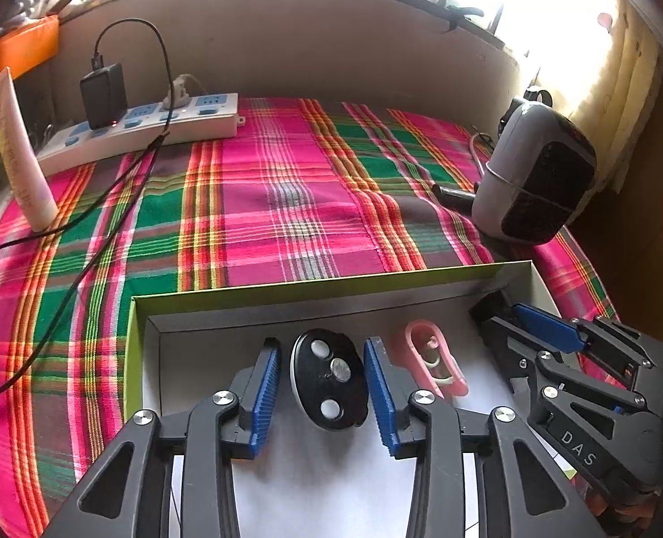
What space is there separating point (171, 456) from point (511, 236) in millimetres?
272

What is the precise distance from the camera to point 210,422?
0.06 m

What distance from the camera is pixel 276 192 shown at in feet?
0.65

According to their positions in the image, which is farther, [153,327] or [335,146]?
[335,146]

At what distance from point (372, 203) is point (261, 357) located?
5.70 inches

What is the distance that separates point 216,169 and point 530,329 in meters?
0.26

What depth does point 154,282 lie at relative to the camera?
5.25 inches

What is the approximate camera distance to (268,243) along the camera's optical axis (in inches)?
6.51

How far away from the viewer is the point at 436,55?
0.36 m

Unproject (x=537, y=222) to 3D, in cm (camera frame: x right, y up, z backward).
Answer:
(18.5, 4.2, -19.3)

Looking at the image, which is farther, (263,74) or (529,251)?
(263,74)

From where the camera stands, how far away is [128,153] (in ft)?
0.66

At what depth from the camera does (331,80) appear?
14.75 inches

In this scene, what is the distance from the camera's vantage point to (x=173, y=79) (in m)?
0.29

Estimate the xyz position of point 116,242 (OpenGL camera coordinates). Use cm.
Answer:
(-14.5, 1.9, -14.3)

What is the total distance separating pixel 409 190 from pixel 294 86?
0.944 ft

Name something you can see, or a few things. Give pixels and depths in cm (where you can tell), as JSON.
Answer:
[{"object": "black charger", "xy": [104, 93]}, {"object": "pink-and-green plaid cloth", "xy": [278, 187], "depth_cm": 20.0}, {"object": "black oval disc", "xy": [329, 380], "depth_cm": 10.5}]

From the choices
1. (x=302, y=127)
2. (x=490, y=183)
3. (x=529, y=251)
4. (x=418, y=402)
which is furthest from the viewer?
(x=302, y=127)
